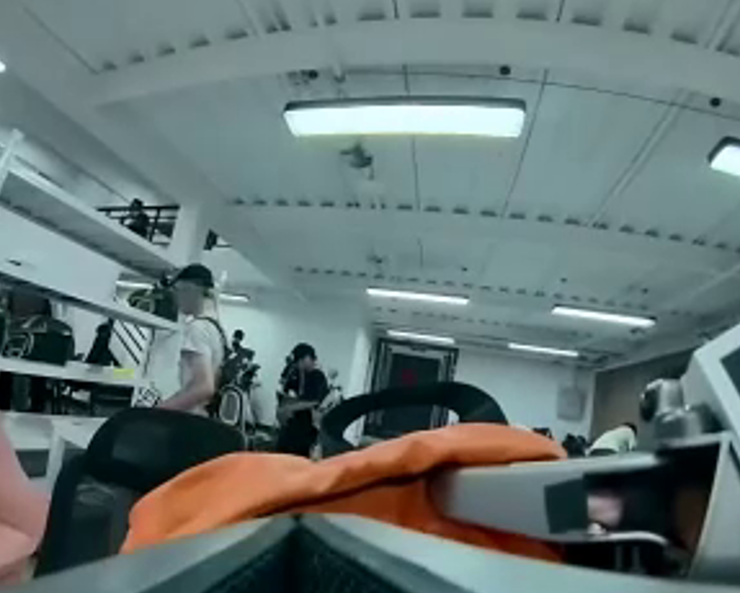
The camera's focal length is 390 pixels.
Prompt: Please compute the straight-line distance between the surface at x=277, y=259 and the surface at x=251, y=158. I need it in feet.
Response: 6.1

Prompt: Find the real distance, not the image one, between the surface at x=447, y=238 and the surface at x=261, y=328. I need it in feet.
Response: 8.7

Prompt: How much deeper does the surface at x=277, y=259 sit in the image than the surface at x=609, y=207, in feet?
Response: 5.7

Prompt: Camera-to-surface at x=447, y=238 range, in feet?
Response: 12.8

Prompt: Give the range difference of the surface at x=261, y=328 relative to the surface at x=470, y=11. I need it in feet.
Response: 11.2

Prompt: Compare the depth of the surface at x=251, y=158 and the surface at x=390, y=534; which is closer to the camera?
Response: surface at x=390, y=534

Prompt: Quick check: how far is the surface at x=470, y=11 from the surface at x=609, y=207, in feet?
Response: 6.7

